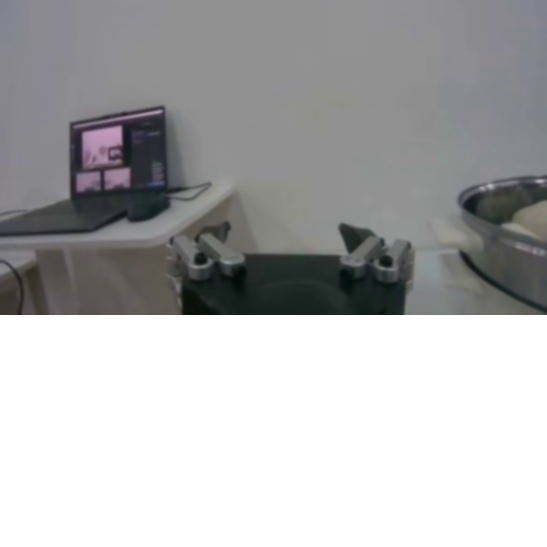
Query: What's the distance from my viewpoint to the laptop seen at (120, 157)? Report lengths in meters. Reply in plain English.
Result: Approximately 0.842 meters.
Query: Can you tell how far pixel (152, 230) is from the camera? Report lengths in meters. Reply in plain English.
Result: Its depth is about 0.515 meters.
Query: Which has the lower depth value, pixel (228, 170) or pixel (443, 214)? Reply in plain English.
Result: Pretty sure it's pixel (443, 214).
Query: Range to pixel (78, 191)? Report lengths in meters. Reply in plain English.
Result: 0.877 meters or so.
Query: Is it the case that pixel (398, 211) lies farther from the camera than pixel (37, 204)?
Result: No.
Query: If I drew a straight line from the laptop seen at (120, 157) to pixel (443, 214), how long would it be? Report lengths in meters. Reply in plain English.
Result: Estimated: 0.902 meters.
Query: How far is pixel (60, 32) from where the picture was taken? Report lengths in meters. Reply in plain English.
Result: 0.908 meters from the camera.
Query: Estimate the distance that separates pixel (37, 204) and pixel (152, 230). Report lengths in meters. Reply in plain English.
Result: Roughly 0.812 meters in a straight line.
